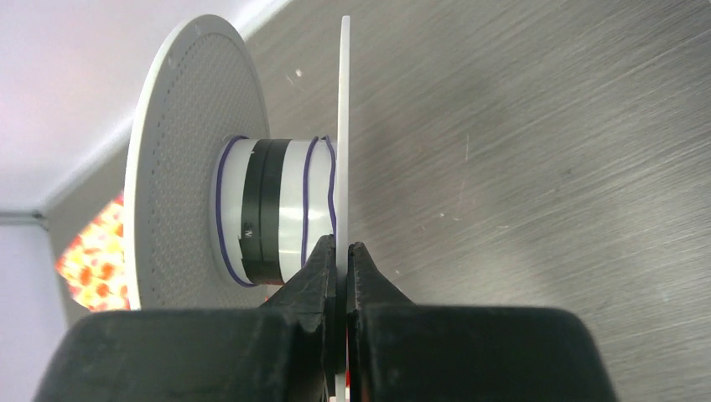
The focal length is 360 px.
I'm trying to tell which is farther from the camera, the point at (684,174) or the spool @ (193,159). point at (684,174)
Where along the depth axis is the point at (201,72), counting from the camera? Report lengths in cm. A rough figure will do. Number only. 15
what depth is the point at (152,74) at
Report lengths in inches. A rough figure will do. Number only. 5
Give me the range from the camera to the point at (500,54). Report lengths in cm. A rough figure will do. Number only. 40
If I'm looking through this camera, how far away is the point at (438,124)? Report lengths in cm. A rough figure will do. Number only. 42
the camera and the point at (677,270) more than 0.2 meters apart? yes
